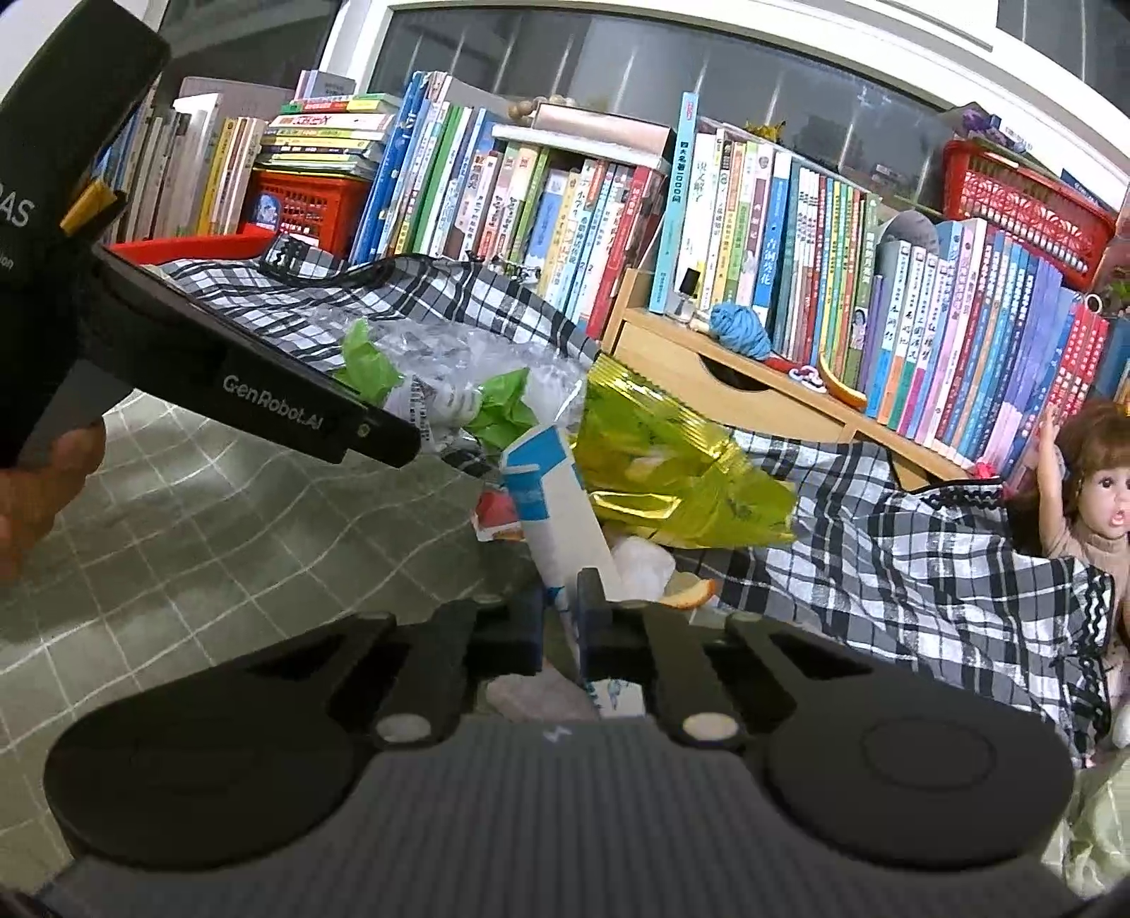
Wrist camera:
What's the camera depth reading for the gold wrapper?
[1] 209 mm
[2] 457 mm

1

Work out how long the gold wrapper is.
[1] 161 mm
[2] 52 mm
[3] 91 mm
[4] 29 mm

3

